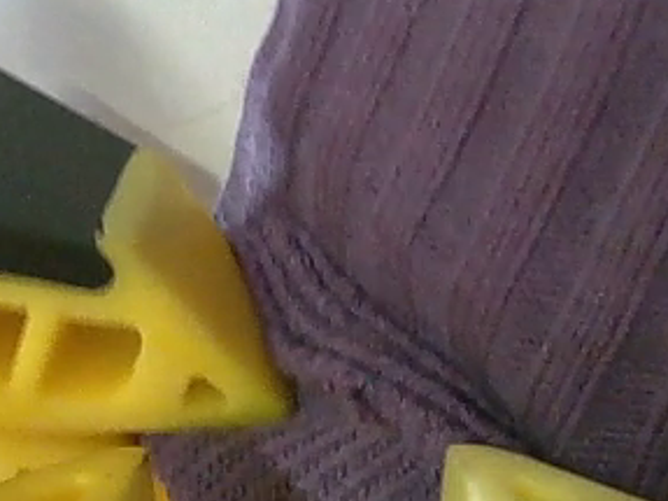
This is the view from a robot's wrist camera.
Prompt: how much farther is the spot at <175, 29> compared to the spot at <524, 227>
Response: About 42 millimeters

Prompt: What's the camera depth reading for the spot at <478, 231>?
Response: About 106 millimeters

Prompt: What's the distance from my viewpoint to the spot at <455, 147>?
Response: About 107 millimeters

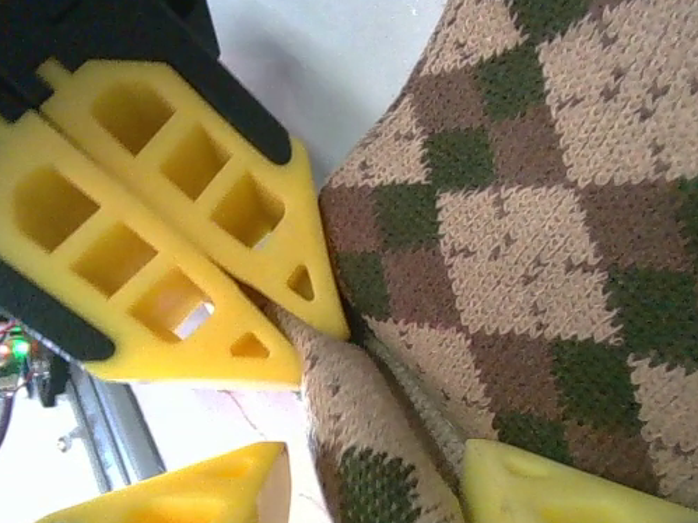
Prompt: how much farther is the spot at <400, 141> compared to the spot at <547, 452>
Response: About 20 millimeters

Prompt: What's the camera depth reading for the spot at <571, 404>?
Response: About 78 millimeters

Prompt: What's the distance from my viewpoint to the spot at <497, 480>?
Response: About 74 millimeters

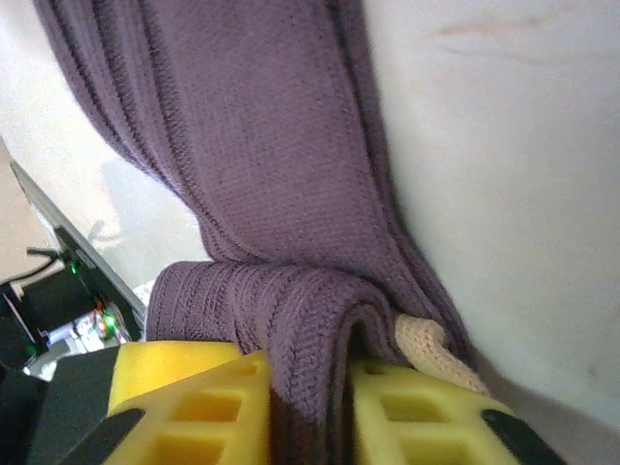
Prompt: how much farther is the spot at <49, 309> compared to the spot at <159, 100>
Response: About 294 millimeters

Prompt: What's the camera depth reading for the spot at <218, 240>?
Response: About 106 millimeters

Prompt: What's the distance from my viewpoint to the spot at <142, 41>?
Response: About 92 millimeters

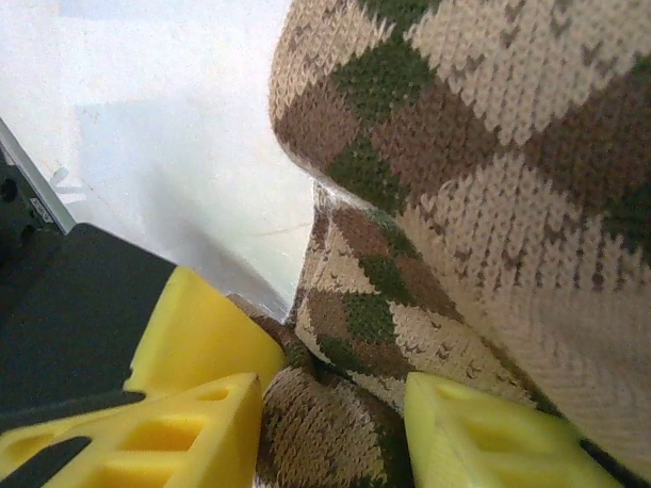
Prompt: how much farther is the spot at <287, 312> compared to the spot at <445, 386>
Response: About 48 millimeters

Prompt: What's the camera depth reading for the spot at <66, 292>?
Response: About 98 millimeters

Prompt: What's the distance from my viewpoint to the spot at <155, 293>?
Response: About 102 millimeters

